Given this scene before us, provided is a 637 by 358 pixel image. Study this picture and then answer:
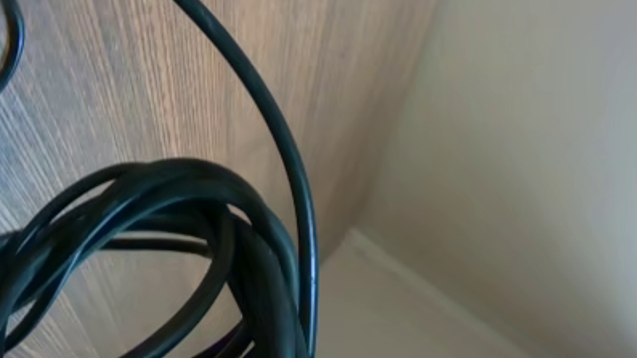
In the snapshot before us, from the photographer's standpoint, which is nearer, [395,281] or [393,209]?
[393,209]

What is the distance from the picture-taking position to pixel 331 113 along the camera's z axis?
491mm

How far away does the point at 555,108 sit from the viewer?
590 millimetres

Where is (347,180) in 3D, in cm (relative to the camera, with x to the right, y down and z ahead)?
(3.9, 0.3, 71.8)

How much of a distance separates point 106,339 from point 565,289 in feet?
2.148

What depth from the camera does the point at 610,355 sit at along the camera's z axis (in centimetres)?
80.1

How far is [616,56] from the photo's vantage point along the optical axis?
0.514 metres

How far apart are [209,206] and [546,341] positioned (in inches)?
35.34

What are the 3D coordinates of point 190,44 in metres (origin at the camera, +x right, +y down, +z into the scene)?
(-0.062, -0.065, 0.251)

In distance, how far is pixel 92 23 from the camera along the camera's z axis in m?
0.194

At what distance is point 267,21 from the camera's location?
300mm

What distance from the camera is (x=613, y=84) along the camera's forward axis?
0.533m

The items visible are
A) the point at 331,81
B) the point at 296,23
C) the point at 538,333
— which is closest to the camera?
the point at 296,23

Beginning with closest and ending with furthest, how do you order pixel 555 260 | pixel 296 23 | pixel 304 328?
pixel 304 328 < pixel 296 23 < pixel 555 260

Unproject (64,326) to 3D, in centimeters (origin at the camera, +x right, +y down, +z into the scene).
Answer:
(-15.4, 8.9, 30.4)

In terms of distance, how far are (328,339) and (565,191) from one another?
454 mm

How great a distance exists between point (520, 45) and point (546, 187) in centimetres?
19.5

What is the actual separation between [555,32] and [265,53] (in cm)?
35.2

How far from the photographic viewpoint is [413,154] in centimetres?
78.2

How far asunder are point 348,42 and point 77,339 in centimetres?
29.8

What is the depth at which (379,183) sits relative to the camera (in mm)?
876

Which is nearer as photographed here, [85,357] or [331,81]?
[85,357]
